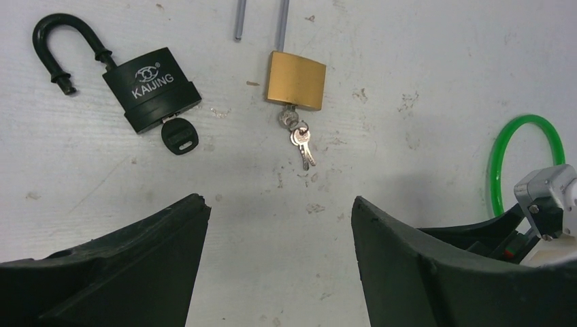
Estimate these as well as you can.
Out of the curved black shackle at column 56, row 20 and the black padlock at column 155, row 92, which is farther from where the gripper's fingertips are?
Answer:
The curved black shackle.
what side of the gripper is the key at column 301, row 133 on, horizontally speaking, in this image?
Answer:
Right.
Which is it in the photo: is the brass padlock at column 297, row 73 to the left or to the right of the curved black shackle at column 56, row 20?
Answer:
Right.
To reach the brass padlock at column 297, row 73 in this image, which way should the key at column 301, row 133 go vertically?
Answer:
Up.
